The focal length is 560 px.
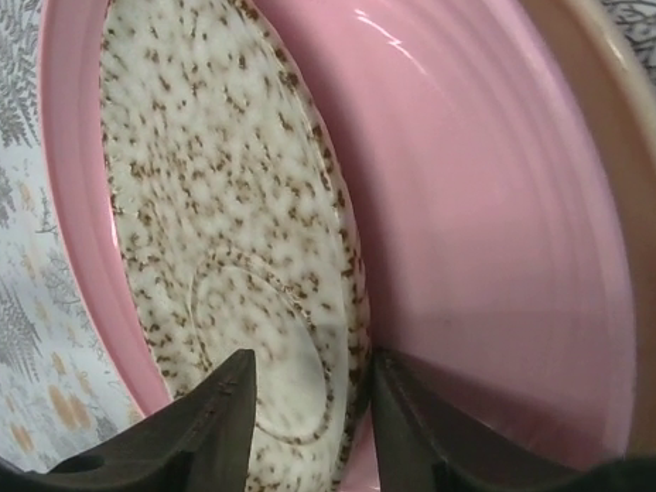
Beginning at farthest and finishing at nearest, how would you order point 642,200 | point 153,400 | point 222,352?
point 153,400 → point 222,352 → point 642,200

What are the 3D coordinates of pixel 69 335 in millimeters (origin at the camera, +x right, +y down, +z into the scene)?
(-168, 59, 355)

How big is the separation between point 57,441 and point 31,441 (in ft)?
0.32

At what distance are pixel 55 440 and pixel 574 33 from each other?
0.52 meters

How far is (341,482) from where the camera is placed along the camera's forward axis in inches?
5.89

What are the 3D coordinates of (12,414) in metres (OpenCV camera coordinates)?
(-0.335, 0.179, 0.567)

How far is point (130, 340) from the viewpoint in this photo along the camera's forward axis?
21.8 cm

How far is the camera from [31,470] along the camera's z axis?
59.4 cm

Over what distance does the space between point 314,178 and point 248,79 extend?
0.096 ft

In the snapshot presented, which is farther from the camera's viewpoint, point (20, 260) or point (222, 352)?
point (20, 260)

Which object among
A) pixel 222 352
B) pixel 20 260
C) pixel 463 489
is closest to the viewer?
pixel 463 489

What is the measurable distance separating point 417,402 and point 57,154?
178 mm

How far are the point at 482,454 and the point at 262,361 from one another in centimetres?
10.4

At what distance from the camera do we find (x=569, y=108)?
8.6 centimetres

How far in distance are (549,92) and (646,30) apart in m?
0.03

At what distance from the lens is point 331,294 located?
0.13m

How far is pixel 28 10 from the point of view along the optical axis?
0.820 ft

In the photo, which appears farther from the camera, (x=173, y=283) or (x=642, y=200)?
(x=173, y=283)

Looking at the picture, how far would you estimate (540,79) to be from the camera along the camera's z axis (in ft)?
0.28

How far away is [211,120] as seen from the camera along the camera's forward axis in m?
0.15

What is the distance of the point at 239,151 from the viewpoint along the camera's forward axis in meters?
0.14

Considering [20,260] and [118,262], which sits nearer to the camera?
[118,262]

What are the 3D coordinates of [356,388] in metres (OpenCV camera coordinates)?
(0.007, 0.035, 0.134)
